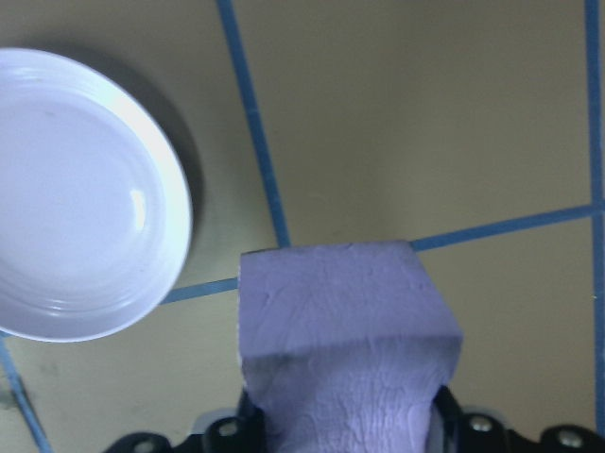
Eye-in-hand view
I need to know: is the brown table seen at column 424, row 113 over 200 mm from the camera?
=> Yes
Report the point-to-point distance between the spot at column 388, row 133 and the lavender plate seen at column 81, row 192. In millimeters, please. Leave out the unit.
=> 223
Can the camera see the purple block right now?
=> Yes
